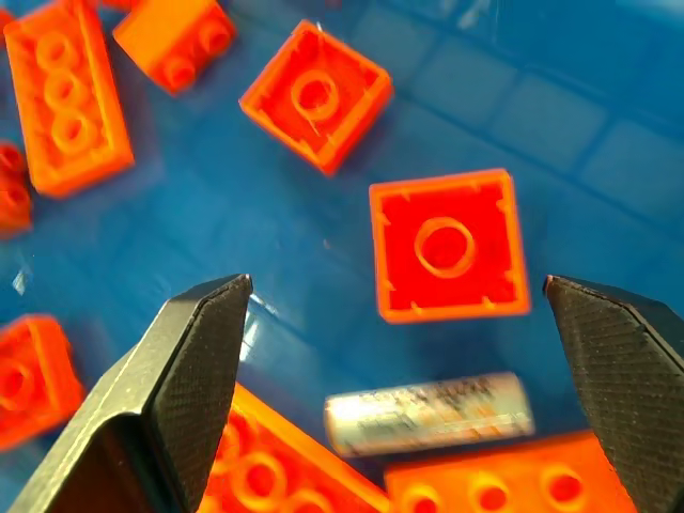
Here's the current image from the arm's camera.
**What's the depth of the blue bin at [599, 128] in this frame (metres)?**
0.113m, roughly.

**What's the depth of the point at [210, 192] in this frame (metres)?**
0.134m, roughly.

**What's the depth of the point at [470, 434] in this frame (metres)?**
0.099m, roughly.

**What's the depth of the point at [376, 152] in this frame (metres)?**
0.124m, roughly.

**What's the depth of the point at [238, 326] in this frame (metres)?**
0.093m, roughly.

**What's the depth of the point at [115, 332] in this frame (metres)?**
0.134m, roughly.

